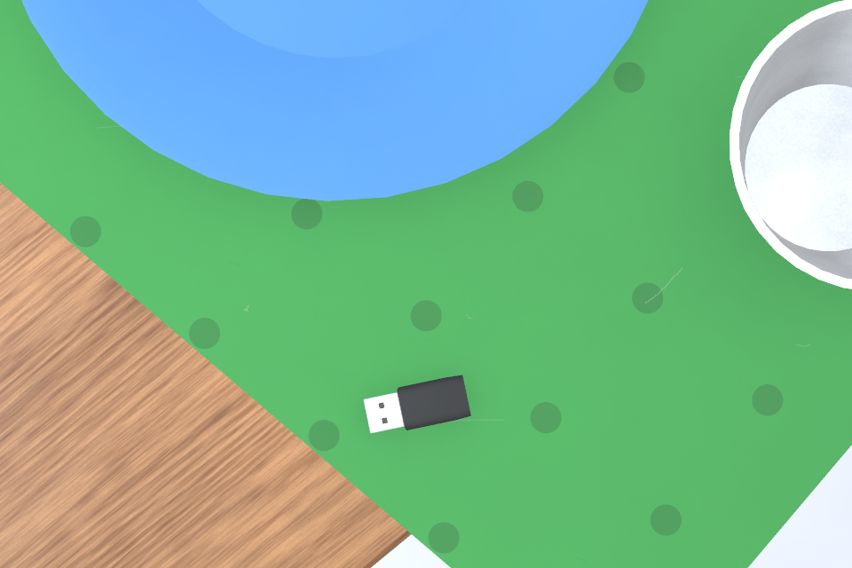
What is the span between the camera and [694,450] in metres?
0.834

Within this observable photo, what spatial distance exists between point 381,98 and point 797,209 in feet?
0.487

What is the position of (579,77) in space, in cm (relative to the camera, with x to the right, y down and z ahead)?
(5.3, -7.0, 82.4)

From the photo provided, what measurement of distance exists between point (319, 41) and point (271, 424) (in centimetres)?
13.4

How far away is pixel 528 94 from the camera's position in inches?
32.48

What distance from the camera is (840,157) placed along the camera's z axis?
83.4 cm

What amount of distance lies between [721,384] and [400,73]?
0.154m

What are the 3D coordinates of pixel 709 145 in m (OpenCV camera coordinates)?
(0.098, -0.048, 0.838)

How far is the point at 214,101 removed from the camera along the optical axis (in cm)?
82.7

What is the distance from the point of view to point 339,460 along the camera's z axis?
0.834m

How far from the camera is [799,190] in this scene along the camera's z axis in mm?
833

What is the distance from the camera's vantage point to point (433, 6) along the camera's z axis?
0.835 metres

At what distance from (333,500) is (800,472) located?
0.162 m

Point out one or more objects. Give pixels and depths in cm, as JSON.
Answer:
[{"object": "USB stick", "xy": [419, 405], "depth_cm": 82.8}]

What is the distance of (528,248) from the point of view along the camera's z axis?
0.837 m
